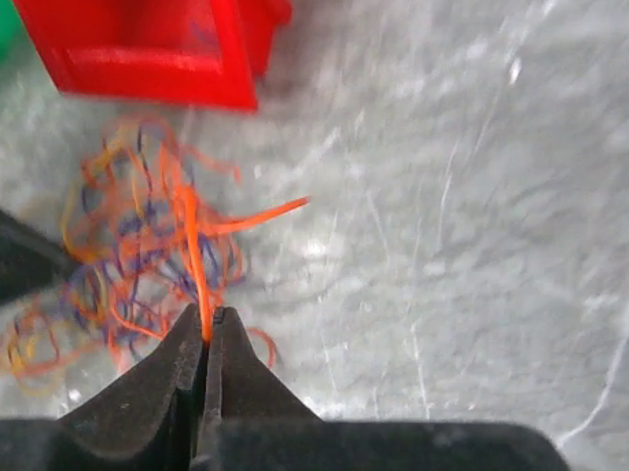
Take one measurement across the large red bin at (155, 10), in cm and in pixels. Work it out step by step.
Actual span ≈ 13.3 cm
Edges: (19, 12), (290, 12)
Span in pixels = 290 - 19 = 271 px
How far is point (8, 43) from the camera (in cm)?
38.5
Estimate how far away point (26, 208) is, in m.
0.38
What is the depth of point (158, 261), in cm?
33.5
